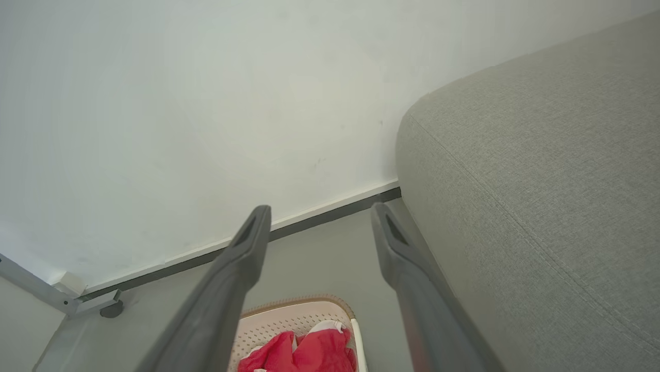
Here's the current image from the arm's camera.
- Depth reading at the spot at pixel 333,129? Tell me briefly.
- 641 millimetres, roughly.
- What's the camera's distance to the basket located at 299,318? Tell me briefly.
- Depth: 504 millimetres.
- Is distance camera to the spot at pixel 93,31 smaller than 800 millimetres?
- Yes.
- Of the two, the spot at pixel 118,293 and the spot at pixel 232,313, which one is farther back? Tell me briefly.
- That's the spot at pixel 118,293.
